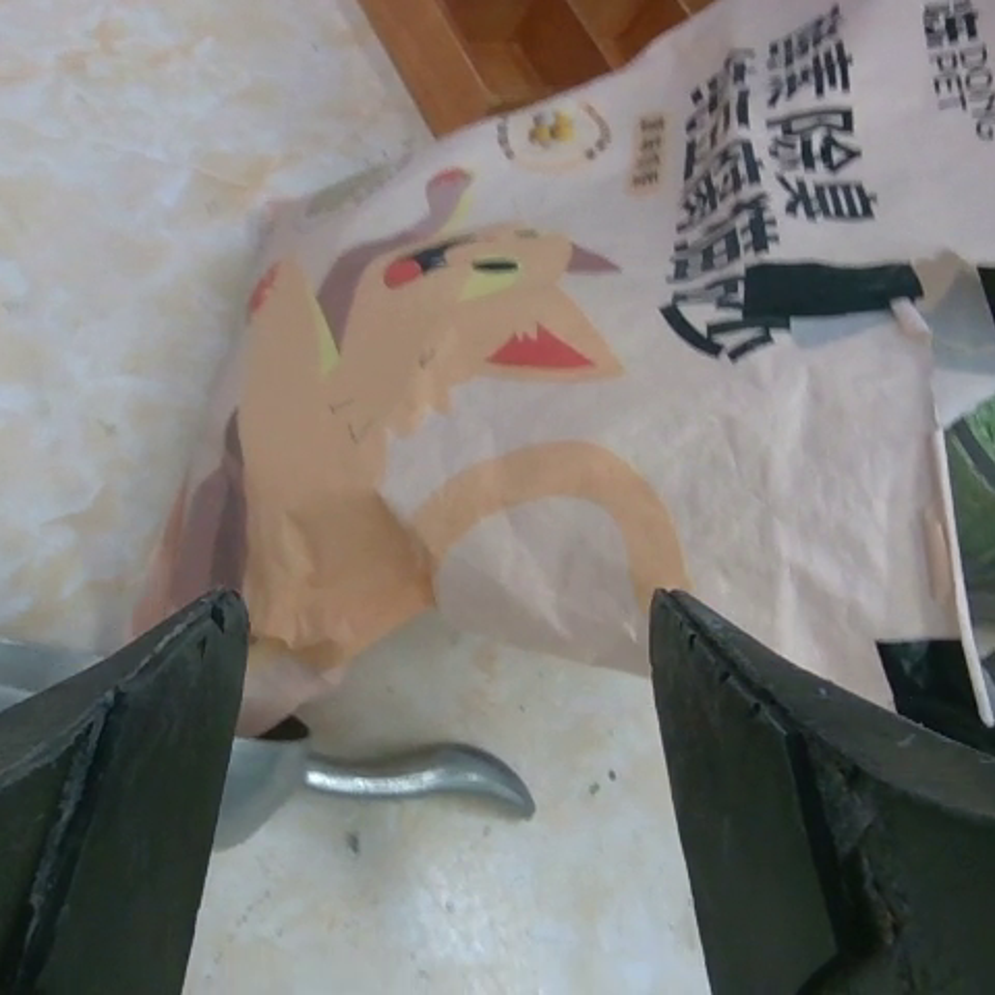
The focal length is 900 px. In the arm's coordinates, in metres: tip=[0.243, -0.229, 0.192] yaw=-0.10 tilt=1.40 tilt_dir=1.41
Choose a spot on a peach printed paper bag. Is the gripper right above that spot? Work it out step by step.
Peach printed paper bag: at (575, 394)
Spot straight below the gripper: (274, 798)
Gap right in the picture ~ 0.038 m
Gap up in the picture ~ 0.067 m
Picture right, in the arm's axes = (cos(yaw), sin(yaw)) = (cos(-0.10), sin(-0.10)) = (0.995, -0.100)
Picture up, in the arm's axes = (-sin(yaw), cos(yaw)) = (0.100, 0.995)
Move = gap right * picture right + gap up * picture up = 0.038 * (0.995, -0.100) + 0.067 * (0.100, 0.995) = (0.045, 0.063) m
Goal = tip + move = (0.243, -0.229) + (0.045, 0.063) = (0.288, -0.166) m
Length of the move = sqrt(0.045**2 + 0.063**2) = 0.077 m
Lined up (within 0.02 m)? 0.077 >= 0.02, so no
